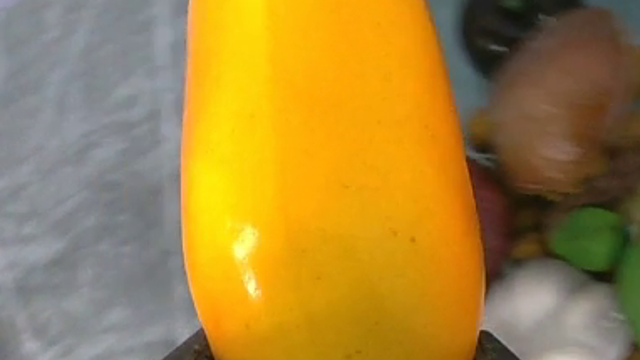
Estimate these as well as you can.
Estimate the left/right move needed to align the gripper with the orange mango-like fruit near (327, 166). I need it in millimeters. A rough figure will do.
left by 6 mm

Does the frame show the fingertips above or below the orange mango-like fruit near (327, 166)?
below

